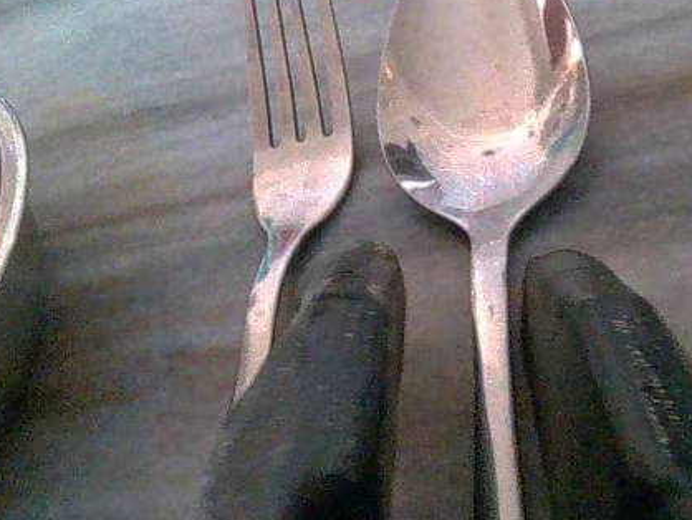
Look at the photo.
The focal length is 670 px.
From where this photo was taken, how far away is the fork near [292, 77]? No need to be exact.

0.15 meters

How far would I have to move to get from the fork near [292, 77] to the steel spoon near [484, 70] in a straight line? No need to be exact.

0.05 meters

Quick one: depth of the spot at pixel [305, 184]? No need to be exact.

0.13 meters

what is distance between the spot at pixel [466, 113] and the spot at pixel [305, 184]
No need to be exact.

0.03 meters

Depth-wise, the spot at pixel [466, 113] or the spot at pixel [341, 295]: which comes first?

The spot at pixel [341, 295]

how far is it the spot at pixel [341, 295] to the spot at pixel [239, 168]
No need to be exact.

0.06 meters

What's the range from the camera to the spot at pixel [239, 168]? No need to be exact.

0.14 meters

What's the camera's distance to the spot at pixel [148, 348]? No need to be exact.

0.12 meters

